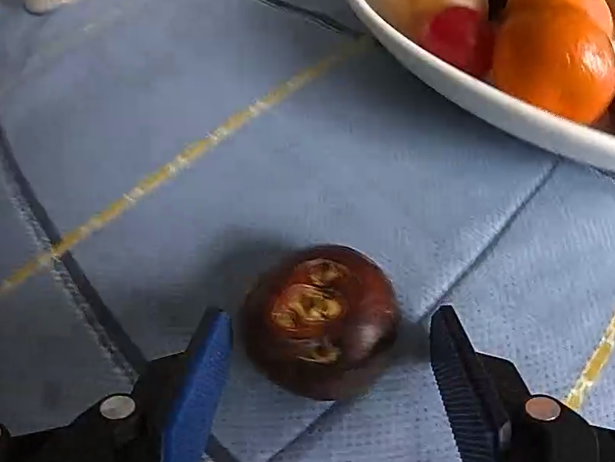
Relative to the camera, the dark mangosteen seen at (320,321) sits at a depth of 10.8 centimetres.
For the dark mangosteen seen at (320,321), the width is 3.5 centimetres.
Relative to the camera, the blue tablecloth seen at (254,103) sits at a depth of 19.6 centimetres.
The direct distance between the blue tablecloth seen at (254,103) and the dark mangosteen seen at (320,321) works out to 11.6 centimetres.
